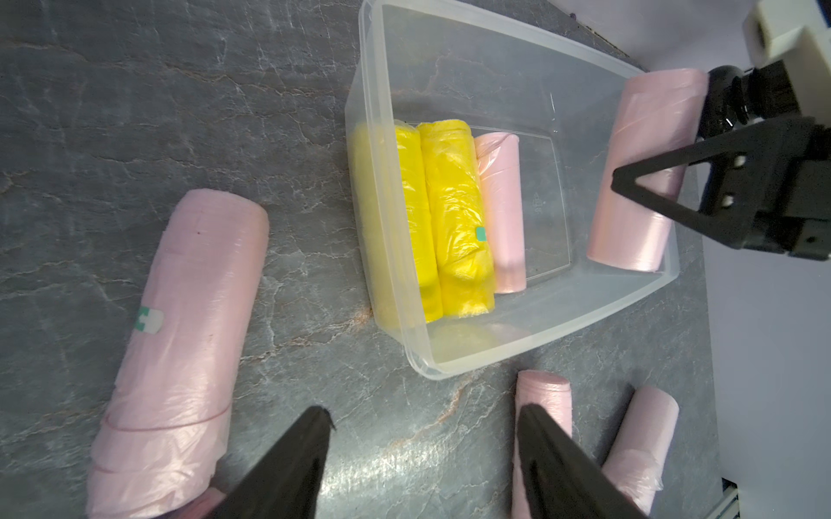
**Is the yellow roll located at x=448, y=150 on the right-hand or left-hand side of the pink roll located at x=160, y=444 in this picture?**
right

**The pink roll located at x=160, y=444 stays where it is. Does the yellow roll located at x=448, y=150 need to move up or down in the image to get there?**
down

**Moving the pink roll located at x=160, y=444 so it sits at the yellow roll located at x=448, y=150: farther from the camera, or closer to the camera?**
farther

